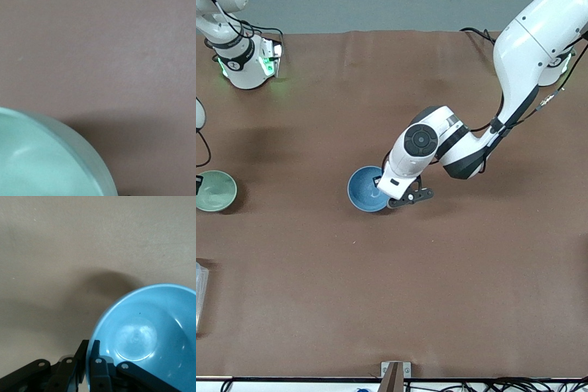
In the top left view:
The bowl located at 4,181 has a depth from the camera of 17.9 cm.
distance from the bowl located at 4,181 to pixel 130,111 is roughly 10.1 cm
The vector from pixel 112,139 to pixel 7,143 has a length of 7.4 cm.
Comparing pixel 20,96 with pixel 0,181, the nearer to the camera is pixel 0,181.
